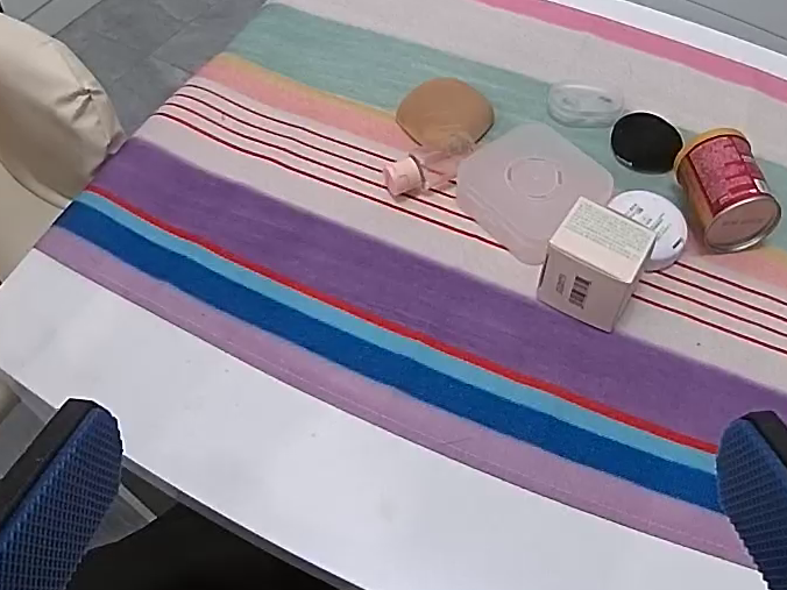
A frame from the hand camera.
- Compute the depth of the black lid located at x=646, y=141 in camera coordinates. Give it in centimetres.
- 50.0 centimetres.
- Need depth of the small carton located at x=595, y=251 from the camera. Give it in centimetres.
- 38.1 centimetres.
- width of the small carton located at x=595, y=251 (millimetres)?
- 52 millimetres.
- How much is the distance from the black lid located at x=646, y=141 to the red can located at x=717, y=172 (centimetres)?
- 8.2 centimetres.
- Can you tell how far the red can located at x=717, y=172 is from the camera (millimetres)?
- 426 millimetres.
